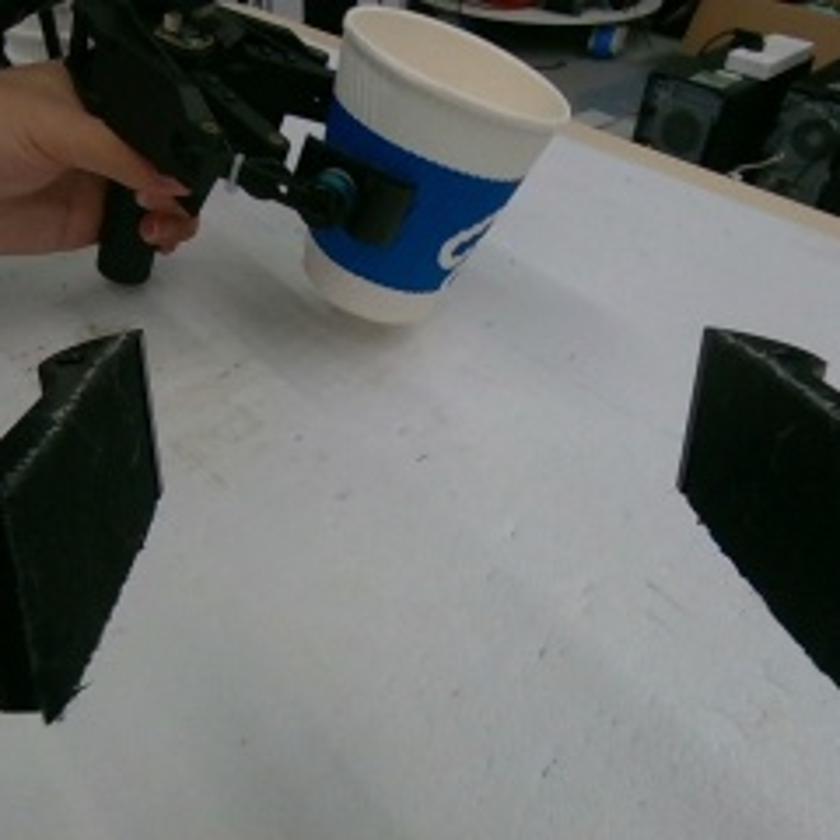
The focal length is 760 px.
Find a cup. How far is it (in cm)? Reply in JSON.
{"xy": [446, 113], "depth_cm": 23.6}
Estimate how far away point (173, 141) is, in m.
0.242
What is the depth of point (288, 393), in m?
0.290
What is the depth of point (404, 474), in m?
0.259
